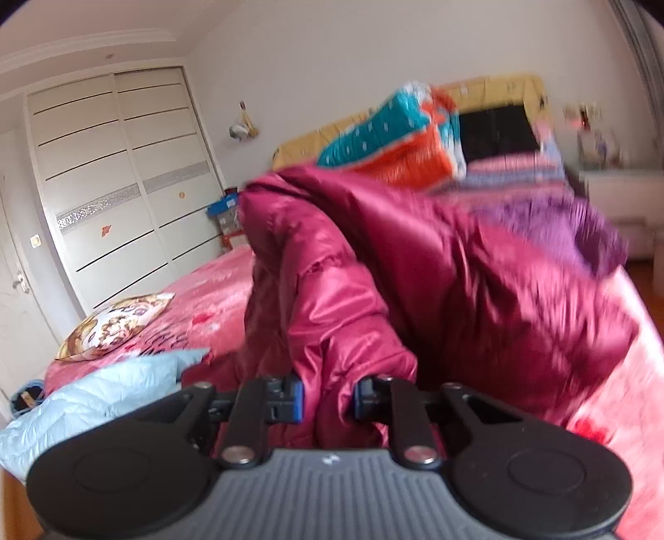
Guess how far the patterned pillow at (x=116, y=328) is from the lens.
Answer: 71.1 cm
From where the camera is, is the spot at (x=159, y=105) the more distant one compared to the spot at (x=64, y=271)?
Answer: Yes
Give the depth of the light blue jacket at (x=96, y=399) relative to the camera.
Answer: 31.2 cm
So how far away from us is the spot at (x=487, y=65) in this picture?
Answer: 116.0 cm
Depth reading at the spot at (x=216, y=303)?
Answer: 81.2 cm
